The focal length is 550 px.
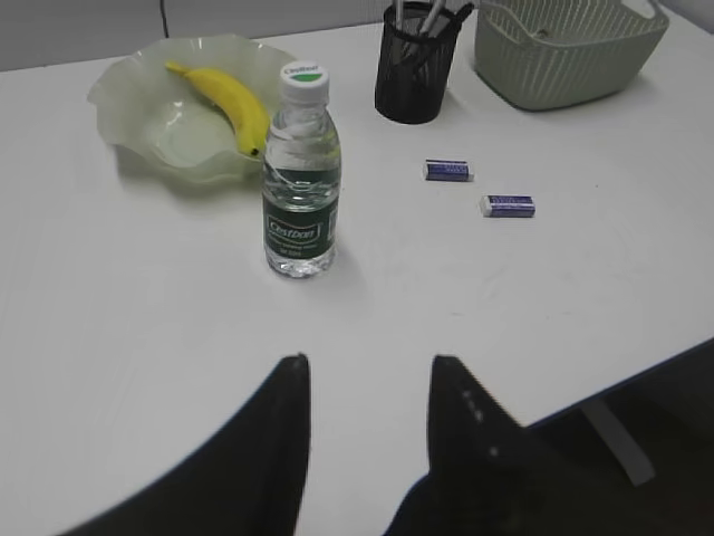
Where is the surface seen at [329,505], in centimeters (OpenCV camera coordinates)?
(-1.7, 15.7, 33.4)

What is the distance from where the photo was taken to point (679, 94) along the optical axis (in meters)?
0.70

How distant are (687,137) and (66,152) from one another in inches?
26.27

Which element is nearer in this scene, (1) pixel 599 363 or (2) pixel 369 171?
(1) pixel 599 363

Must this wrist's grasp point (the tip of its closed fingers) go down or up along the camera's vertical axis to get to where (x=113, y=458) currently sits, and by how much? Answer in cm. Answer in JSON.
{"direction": "down", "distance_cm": 9.5}

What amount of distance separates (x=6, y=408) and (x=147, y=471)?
105 mm

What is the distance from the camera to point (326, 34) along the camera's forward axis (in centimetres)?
72.5

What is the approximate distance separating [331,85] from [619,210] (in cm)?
34.1

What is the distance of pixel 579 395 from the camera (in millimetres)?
401

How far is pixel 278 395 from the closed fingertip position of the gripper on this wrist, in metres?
0.03

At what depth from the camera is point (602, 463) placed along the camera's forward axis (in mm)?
1077

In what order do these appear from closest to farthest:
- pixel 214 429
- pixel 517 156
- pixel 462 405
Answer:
pixel 462 405
pixel 214 429
pixel 517 156

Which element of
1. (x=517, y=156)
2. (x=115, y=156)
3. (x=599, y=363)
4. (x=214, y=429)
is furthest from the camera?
(x=517, y=156)

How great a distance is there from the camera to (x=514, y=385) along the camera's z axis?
1.317 ft

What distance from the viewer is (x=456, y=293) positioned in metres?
0.45

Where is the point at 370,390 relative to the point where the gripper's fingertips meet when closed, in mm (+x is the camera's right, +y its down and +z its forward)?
(7, 66, 268)

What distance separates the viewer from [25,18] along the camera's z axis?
1.876 feet

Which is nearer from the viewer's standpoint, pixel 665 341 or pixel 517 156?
pixel 665 341

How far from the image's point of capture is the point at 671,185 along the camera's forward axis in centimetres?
57.6

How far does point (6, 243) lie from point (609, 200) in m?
0.55

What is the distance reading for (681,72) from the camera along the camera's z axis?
74.6 cm

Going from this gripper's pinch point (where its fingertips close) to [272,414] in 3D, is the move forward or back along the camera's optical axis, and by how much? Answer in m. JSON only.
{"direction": "back", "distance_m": 0.029}

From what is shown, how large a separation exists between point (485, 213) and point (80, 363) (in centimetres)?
35.8

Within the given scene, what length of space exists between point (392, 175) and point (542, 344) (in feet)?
0.71

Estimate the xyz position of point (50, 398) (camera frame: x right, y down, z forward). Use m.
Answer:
(-0.201, 0.099, 0.362)

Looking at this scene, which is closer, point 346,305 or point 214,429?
point 214,429

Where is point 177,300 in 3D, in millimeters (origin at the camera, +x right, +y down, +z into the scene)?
(-138, 42, 422)
